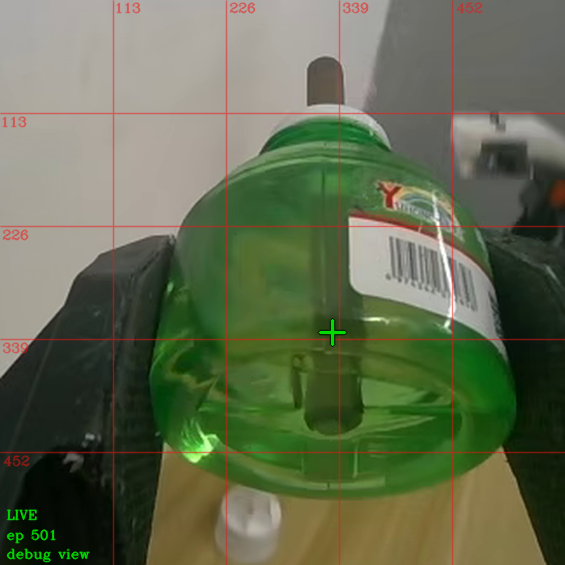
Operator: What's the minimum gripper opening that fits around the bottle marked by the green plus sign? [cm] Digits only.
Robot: 4.8
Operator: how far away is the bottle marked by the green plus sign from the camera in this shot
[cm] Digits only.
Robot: 6.8
